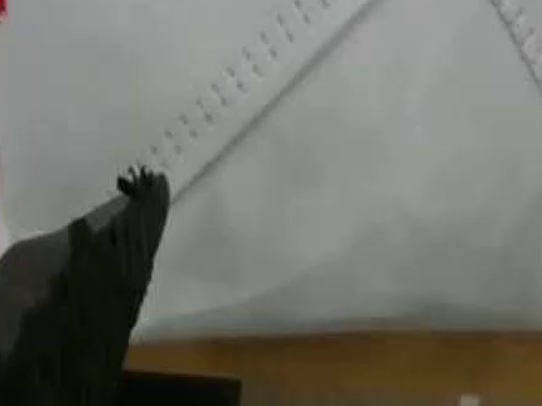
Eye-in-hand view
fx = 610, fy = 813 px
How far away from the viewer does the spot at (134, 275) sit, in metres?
0.120 m.
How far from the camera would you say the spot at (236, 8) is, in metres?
0.151 m.
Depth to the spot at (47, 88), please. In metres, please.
0.162 m.
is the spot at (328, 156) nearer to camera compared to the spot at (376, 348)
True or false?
True.
